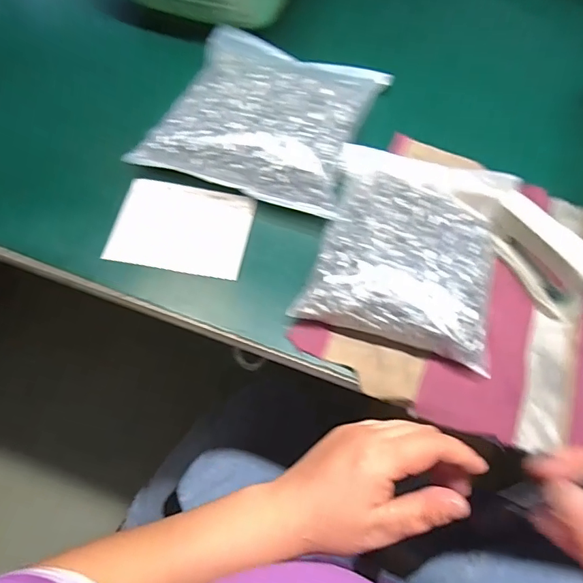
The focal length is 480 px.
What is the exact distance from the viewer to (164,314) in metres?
0.381

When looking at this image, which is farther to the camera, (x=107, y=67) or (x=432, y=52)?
(x=107, y=67)

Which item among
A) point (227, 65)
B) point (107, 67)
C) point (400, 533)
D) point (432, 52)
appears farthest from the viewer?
point (107, 67)

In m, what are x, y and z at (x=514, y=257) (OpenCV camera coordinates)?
(0.187, -0.029, 0.400)

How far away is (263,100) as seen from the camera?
42.7 cm

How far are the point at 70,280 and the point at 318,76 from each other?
1.003 ft

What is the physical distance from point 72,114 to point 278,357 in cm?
88.2

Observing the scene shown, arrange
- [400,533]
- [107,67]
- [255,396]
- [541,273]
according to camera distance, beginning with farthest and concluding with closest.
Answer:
[107,67], [255,396], [541,273], [400,533]

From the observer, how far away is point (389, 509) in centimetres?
27.7

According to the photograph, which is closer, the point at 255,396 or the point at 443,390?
the point at 443,390

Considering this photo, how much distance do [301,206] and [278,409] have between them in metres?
0.471

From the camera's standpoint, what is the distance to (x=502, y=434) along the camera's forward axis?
1.138 feet

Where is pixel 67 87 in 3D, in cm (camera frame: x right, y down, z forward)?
(-45.7, -41.7, 97.3)

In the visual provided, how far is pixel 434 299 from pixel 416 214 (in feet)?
0.250

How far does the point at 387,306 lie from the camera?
0.354 m

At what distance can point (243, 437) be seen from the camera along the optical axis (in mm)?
778

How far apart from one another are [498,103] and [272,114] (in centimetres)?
32.8

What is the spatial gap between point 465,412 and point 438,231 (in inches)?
5.58

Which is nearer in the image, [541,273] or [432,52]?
[541,273]

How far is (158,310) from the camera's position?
14.99 inches

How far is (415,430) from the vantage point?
0.295m

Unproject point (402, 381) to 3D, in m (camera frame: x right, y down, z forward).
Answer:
(0.083, 0.067, 0.355)

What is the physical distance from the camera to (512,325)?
0.388m
